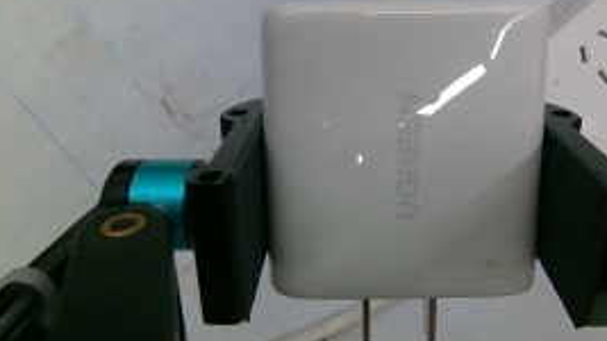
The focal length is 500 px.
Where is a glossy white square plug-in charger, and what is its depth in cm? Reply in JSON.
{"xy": [405, 80], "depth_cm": 8.6}
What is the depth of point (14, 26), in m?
0.256
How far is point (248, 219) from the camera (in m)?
0.082
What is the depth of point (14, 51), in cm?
25.6
